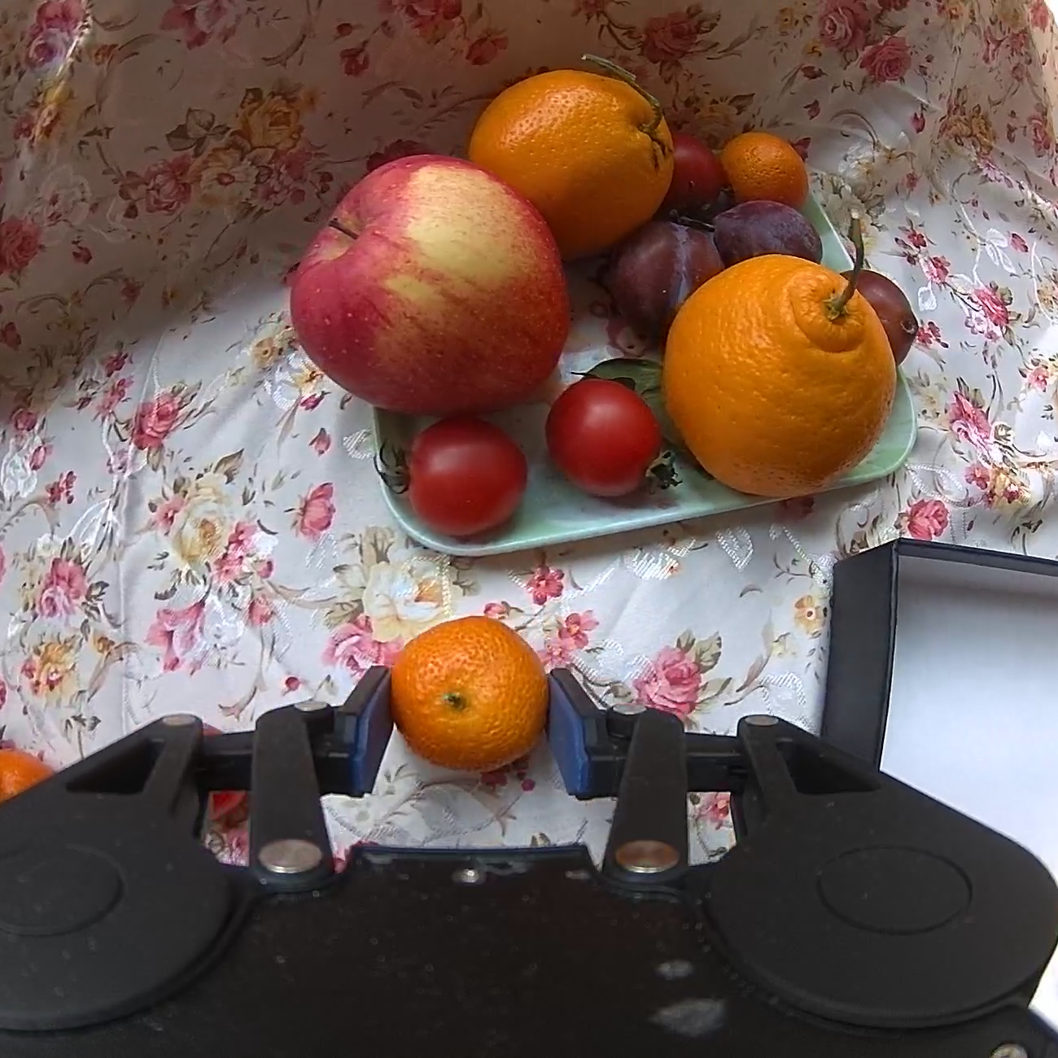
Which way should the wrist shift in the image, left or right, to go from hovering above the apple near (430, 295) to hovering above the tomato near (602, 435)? right
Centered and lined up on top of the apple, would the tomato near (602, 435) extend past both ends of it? no
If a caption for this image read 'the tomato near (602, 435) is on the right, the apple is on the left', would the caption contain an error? no
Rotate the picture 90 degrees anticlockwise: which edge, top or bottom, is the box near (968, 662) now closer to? top
